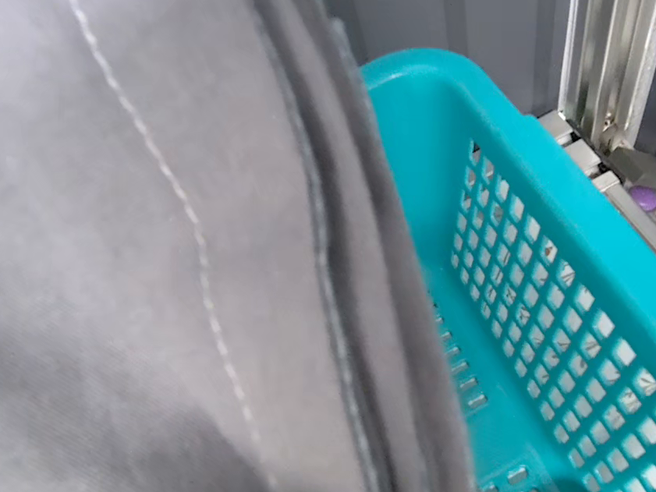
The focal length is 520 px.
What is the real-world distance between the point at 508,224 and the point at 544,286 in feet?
0.09

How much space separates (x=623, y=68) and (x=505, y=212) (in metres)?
0.14

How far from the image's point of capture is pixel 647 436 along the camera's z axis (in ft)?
0.52

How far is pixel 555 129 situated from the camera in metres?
0.28

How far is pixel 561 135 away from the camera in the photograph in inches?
11.33

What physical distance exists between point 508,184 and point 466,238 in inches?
2.29

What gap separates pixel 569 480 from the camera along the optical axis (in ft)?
0.67

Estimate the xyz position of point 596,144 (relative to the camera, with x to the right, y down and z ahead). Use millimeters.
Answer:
(164, -57, 301)

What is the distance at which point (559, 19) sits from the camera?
242 millimetres

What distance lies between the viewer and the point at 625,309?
0.469ft

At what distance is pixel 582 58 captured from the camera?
0.851ft

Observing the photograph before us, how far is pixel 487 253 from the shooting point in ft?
0.75

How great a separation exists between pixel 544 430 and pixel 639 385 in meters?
0.08

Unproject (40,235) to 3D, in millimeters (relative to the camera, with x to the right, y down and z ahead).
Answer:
(-39, -1, 80)

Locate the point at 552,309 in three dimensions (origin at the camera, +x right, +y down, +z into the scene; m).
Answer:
(0.084, 0.022, 0.182)

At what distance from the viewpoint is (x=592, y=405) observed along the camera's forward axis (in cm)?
17.7

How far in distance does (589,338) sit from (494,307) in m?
0.07
